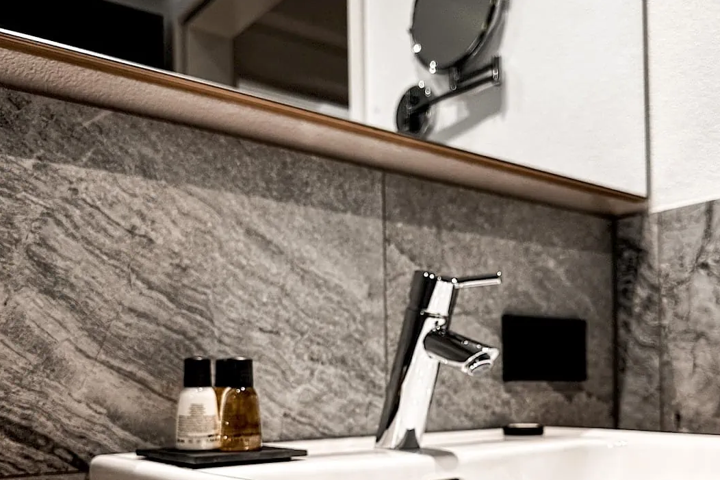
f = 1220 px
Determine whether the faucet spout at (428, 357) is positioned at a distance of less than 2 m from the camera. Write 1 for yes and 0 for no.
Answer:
1
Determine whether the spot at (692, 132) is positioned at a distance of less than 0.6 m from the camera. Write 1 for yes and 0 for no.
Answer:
0
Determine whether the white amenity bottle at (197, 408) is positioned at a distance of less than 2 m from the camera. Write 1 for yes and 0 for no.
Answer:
1
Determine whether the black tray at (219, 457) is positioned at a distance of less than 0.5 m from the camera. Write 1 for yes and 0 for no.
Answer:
0
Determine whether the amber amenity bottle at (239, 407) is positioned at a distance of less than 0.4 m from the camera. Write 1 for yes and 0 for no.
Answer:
0
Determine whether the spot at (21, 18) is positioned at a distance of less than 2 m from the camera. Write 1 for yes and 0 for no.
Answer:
1
